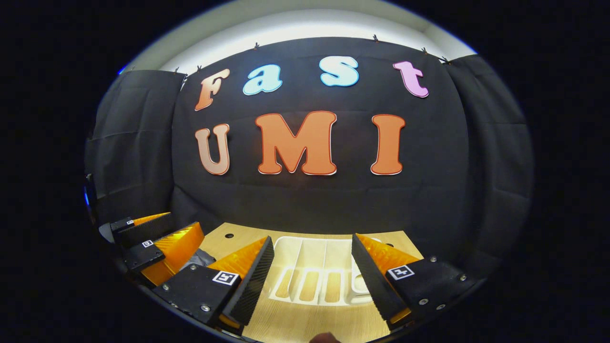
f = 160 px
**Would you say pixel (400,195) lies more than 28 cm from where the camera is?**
Yes.

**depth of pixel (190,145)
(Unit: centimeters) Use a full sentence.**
Measured from the camera, pixel (190,145) is 75.8 cm away.

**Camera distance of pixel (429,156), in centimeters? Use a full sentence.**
In camera coordinates, pixel (429,156) has a depth of 58.9 cm.

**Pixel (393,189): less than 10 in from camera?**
No.

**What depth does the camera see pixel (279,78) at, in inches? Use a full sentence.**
The distance from the camera to pixel (279,78) is 24.8 in.

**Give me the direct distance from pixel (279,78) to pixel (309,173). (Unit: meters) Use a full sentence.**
A straight line from pixel (279,78) to pixel (309,173) would be 0.576 m long.

